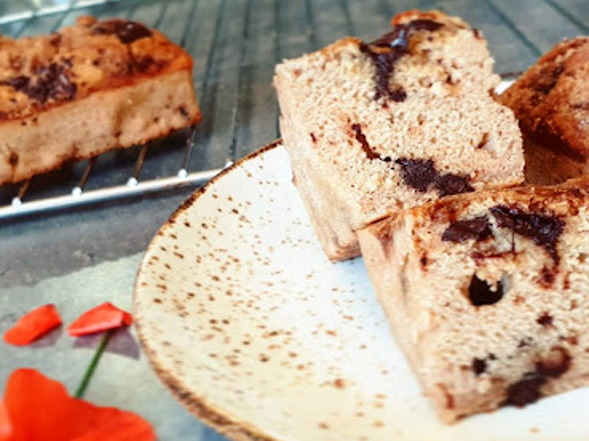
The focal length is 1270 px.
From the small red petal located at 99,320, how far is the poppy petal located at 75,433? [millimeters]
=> 55 millimeters
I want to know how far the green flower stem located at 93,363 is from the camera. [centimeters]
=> 32.2 centimeters
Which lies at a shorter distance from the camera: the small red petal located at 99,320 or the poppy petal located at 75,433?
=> the poppy petal
